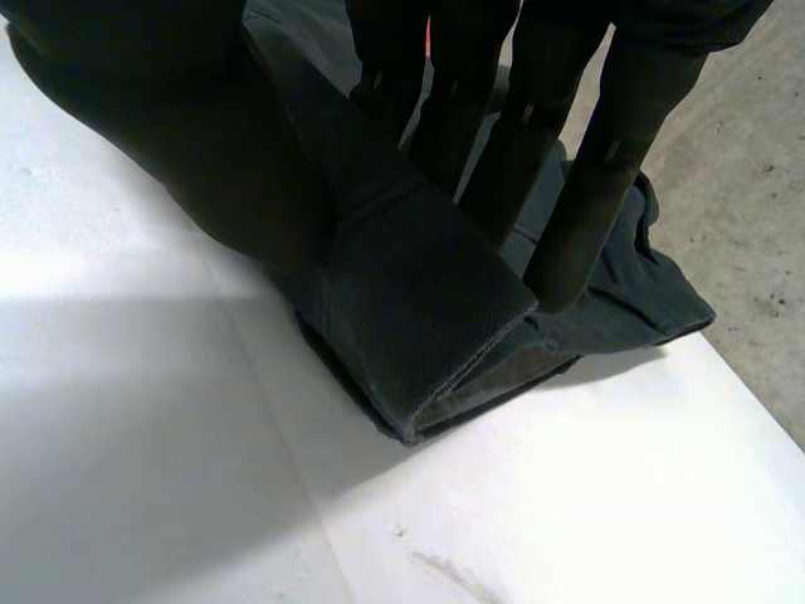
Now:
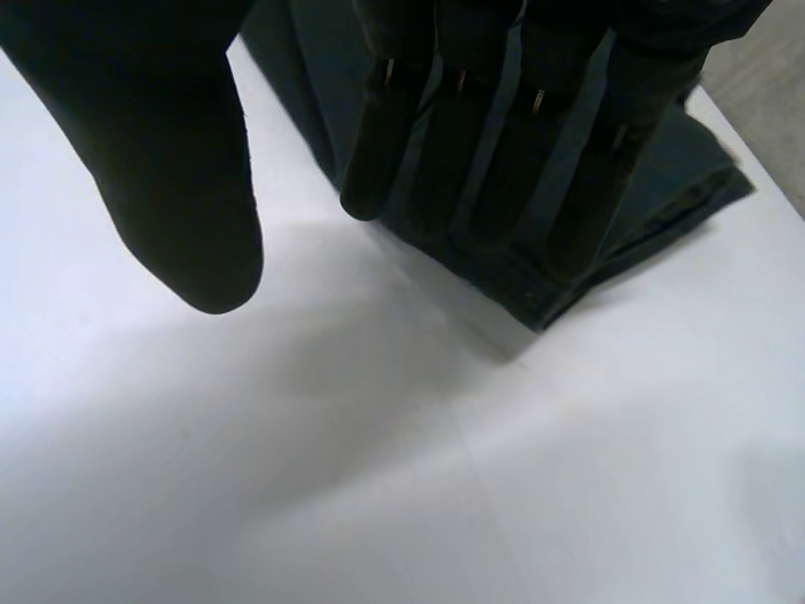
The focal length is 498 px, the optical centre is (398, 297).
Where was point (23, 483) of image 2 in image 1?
out of view
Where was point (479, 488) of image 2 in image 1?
out of view
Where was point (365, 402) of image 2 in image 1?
out of view
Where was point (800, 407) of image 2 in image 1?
[783, 553]
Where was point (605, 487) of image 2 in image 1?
out of view
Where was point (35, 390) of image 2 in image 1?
out of view
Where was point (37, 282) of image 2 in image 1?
out of view
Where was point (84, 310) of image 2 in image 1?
out of view
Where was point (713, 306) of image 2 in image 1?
[673, 437]
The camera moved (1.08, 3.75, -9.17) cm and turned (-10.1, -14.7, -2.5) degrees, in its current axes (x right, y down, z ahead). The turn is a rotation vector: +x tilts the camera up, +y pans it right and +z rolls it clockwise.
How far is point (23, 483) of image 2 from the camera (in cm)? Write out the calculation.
In image 1: out of view, so can't triangulate
Estimated depth ≈ 13.6 cm
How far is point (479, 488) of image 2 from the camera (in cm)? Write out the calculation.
In image 1: out of view, so can't triangulate
Estimated depth ≈ 19.5 cm
